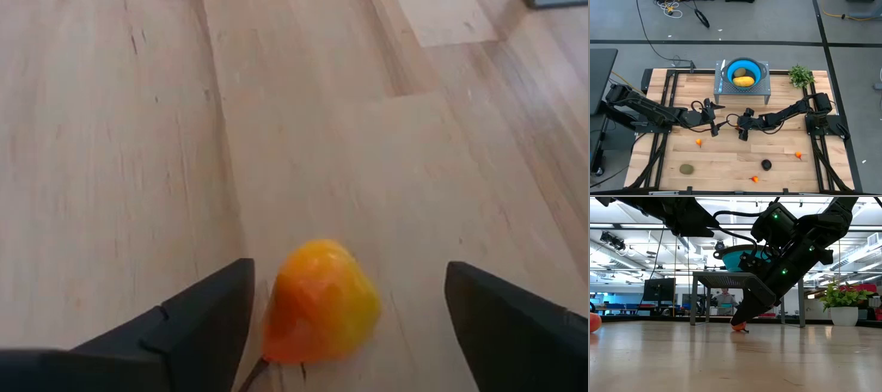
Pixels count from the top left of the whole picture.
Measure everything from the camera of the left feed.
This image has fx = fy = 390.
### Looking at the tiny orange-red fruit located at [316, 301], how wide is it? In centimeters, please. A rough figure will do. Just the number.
3

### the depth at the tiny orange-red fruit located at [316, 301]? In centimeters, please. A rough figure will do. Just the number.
10

